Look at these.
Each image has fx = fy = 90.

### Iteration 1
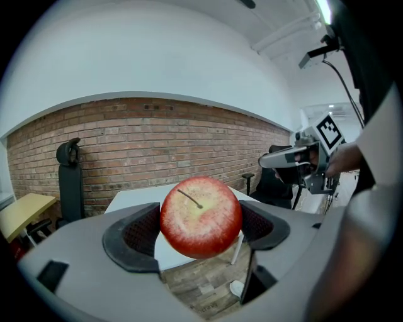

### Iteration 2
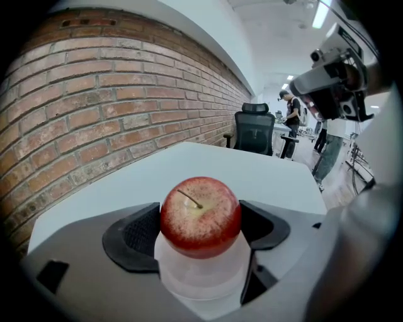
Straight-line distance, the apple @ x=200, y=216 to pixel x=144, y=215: 48 mm.
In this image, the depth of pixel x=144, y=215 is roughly 66 mm.
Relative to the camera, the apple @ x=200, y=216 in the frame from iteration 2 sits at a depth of 73 mm.
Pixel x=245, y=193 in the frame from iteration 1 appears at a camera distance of 1237 mm.
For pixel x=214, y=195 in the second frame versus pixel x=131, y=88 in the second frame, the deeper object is pixel x=131, y=88 in the second frame.
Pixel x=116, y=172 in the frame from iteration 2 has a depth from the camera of 273 mm.
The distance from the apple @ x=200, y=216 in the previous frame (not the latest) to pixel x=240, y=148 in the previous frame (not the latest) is 1131 mm.
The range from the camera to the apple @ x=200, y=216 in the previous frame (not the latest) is 60 mm.
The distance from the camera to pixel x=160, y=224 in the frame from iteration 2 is 80 mm.
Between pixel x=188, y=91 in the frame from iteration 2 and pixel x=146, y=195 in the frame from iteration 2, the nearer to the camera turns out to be pixel x=146, y=195 in the frame from iteration 2.
